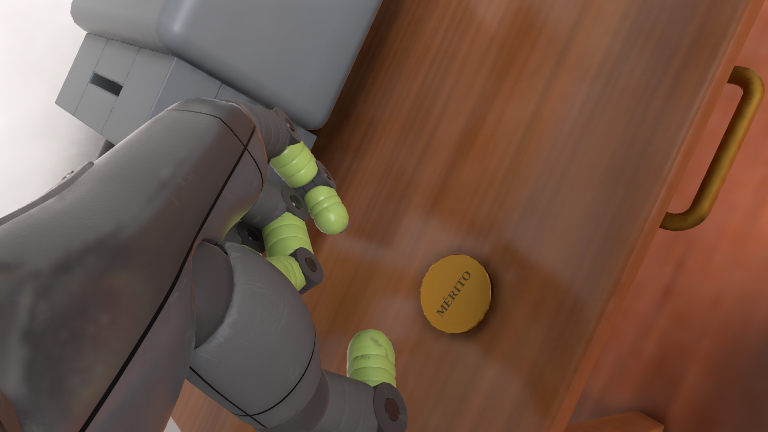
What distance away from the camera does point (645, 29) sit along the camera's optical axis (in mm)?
223

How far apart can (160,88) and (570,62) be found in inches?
8.09

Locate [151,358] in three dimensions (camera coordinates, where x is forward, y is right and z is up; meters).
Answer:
(0.075, -0.036, -0.022)

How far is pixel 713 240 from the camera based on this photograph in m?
0.831

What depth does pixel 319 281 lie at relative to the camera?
0.552 feet

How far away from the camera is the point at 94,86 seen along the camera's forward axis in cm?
30.0

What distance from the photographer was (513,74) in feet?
0.849

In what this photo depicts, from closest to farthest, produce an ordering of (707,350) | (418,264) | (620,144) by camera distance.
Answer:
(620,144), (418,264), (707,350)

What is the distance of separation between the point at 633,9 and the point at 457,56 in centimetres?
9.3

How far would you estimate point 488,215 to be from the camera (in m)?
0.245

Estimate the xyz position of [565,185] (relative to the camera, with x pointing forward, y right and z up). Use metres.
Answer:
(0.226, 0.085, 0.014)

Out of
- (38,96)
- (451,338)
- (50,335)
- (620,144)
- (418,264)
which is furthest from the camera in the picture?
(38,96)

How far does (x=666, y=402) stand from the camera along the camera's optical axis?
0.809 meters

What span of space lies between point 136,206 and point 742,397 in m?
0.942

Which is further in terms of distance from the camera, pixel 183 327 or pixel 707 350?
pixel 707 350

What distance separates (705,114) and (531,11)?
4.06 inches

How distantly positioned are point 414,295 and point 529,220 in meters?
0.072

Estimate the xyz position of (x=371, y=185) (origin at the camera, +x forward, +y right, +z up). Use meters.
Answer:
(0.298, -0.008, 0.019)

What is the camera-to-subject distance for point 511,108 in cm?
25.4

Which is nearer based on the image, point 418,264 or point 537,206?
point 537,206

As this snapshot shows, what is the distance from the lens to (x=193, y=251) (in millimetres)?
93

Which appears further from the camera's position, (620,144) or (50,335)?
(620,144)
